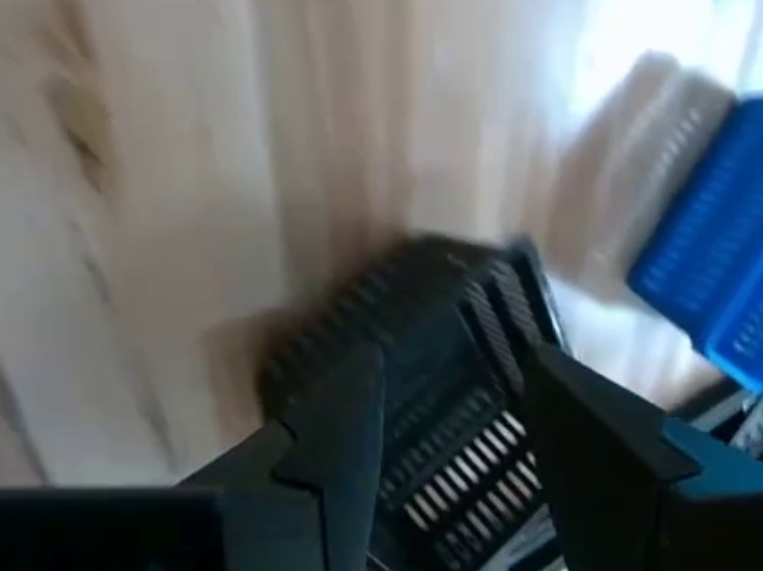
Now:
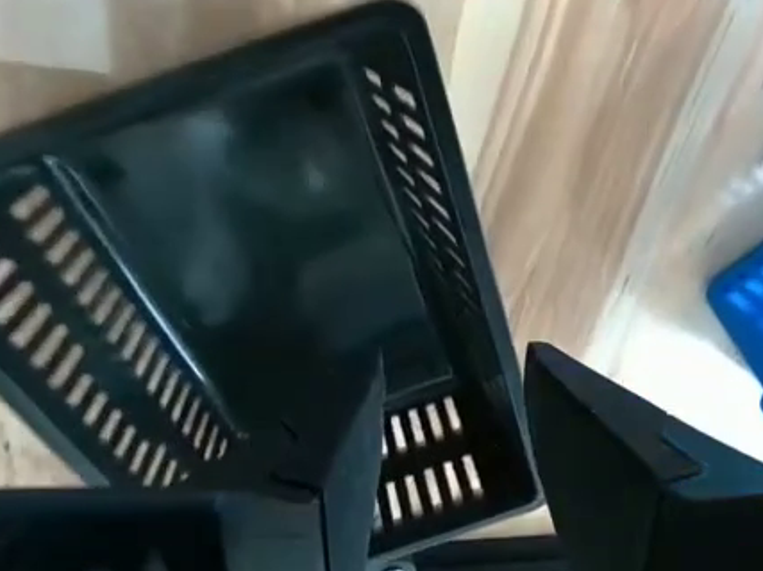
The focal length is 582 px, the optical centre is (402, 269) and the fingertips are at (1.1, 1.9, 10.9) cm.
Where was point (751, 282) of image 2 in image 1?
[653, 269]
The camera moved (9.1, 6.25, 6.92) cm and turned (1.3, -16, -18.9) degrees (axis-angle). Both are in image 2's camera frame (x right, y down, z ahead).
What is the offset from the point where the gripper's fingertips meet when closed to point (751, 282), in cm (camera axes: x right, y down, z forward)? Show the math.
Same point in image 1: (653, 269)
Lens distortion: small
Without the rotation = (653, 269) rotated by (-1.3, 16, 18.9) degrees = (857, 410)
Parallax in y = 410 - 282 = 128 px
Pixels from centre = 410 - 269 = 141 px
Depth = (focal length * move down - pixels from centre * move ahead) / parallax = (582 * 6.25 - 141 * 6.92) / 128 = (3637.5 - 975.72) / 128 = 2661.78 / 128 = 20.8 cm
Right of the camera = (x - centre x) * depth / focal length = (751 - 402) * 20.8 / 582 = 12.5 cm
Down from the camera = (y - centre y) * depth / focal length = (282 - 269) * 20.8 / 582 = 0.5 cm
From the fingertips = (right, down, depth) - fingertips = (12.5, 0.5, 20.8) - (1.1, 1.9, 10.9) = (11.4, -1.4, 9.9) cm
Between the fingers? no
